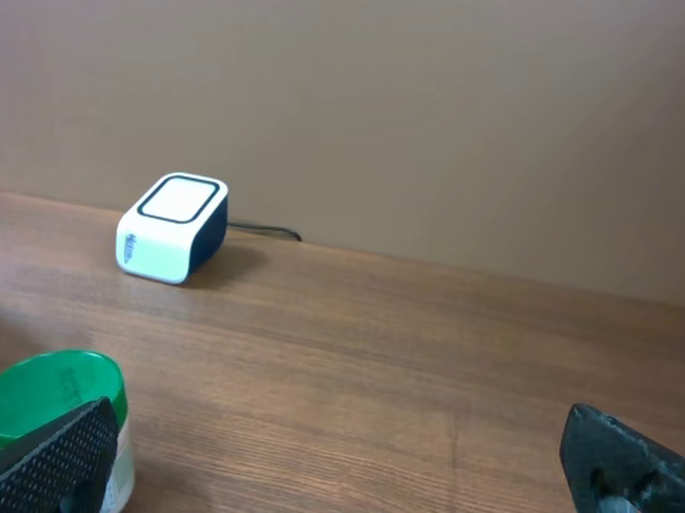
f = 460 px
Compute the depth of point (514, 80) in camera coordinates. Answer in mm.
523 mm
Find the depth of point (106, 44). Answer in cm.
57.1 cm
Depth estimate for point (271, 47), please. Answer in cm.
54.5 cm
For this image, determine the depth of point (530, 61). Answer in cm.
51.2 cm
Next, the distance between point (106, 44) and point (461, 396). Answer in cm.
58.0 cm
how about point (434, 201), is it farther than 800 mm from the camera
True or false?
False
